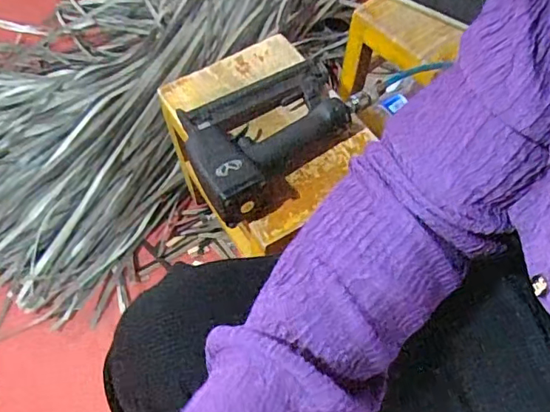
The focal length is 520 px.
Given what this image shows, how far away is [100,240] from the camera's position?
2.811 feet

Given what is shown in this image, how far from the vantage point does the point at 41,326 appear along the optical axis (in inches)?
31.73

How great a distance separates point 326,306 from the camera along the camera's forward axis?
0.897 ft

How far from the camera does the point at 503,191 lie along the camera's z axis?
27.9cm

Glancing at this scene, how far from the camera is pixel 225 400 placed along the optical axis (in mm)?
232

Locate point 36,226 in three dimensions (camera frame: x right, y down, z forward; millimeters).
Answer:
(-384, 33, 853)

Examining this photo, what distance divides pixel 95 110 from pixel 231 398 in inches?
30.05

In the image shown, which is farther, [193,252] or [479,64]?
[193,252]

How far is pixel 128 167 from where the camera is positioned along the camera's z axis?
885mm

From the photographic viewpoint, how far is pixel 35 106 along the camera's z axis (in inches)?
35.50

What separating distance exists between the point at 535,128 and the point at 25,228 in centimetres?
80.7

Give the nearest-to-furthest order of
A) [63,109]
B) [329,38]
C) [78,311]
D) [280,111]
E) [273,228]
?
[273,228] → [280,111] → [78,311] → [63,109] → [329,38]

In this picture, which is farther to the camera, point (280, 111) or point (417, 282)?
point (280, 111)

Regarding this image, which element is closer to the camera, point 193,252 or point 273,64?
point 273,64

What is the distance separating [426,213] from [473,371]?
0.152 metres

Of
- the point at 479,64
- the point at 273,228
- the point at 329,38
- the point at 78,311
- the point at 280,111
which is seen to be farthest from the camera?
the point at 329,38

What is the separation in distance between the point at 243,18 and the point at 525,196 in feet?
2.703

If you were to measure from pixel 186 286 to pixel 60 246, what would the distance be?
1.786ft

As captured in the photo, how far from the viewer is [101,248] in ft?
2.796

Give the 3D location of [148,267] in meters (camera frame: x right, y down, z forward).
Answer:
(-0.205, 0.100, 0.860)

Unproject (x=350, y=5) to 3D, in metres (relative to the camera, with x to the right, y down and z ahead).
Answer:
(0.163, -0.431, 1.116)

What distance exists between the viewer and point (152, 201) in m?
0.879

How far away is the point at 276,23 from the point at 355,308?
34.06 inches
